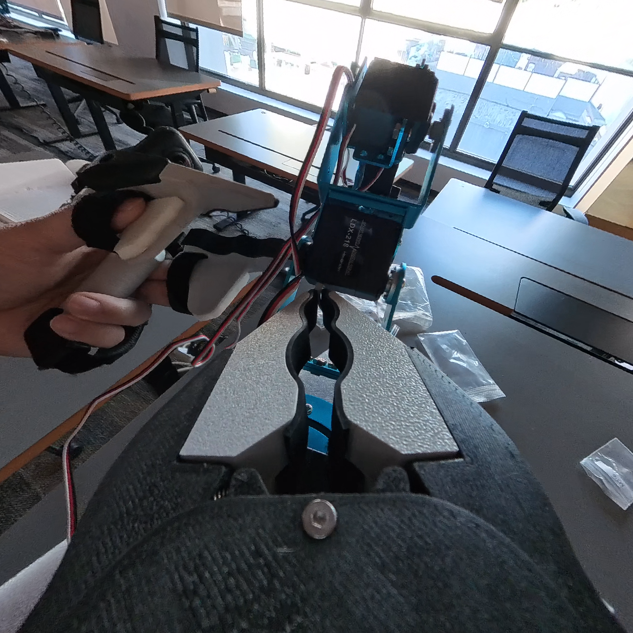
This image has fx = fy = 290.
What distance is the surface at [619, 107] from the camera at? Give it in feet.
7.2 ft
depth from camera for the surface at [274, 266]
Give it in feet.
0.5 ft
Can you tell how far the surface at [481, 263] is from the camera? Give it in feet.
1.5 ft
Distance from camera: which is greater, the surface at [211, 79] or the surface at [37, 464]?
the surface at [211, 79]
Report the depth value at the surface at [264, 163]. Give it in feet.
5.0 ft
